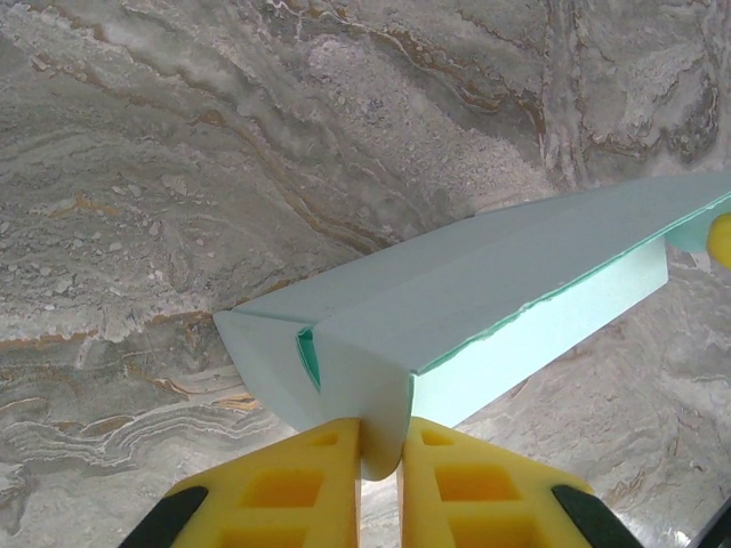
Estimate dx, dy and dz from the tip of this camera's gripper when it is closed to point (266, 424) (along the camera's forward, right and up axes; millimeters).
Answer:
(106, -48, -32)

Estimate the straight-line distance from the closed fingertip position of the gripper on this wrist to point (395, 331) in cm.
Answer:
2.4

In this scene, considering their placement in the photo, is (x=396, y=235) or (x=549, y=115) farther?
(x=549, y=115)

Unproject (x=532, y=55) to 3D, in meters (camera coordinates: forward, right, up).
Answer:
(0.298, 0.108, 0.147)

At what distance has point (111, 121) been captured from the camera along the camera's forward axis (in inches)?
6.97

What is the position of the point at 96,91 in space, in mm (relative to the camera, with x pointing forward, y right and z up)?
(175, -108, 72)

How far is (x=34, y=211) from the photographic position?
0.536 feet

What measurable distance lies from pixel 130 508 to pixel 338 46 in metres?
0.23

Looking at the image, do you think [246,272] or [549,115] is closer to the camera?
[246,272]

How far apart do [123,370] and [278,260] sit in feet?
0.25

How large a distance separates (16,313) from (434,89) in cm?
22.5

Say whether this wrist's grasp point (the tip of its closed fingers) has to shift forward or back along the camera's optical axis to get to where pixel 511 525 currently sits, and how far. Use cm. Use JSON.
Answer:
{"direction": "back", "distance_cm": 3.6}

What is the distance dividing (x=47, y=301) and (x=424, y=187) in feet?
0.59

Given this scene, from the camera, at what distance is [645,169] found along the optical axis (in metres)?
0.35

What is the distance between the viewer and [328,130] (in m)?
0.22

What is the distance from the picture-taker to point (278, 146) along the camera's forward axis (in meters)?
0.21

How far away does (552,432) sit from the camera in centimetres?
28.6

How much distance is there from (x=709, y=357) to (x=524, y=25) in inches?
12.44

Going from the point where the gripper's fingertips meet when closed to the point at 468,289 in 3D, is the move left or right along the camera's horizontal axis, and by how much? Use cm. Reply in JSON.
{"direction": "right", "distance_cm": 2.4}

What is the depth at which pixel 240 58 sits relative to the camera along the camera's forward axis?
203mm

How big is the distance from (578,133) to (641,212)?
198 mm

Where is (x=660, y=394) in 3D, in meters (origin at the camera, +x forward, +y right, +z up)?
(0.345, 0.225, -0.093)

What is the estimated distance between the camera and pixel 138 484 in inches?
6.85

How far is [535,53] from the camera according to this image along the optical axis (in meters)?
0.30

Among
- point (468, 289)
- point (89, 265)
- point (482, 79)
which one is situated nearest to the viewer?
point (468, 289)

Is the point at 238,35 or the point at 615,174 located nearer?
the point at 238,35

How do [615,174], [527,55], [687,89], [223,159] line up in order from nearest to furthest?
[223,159], [527,55], [615,174], [687,89]
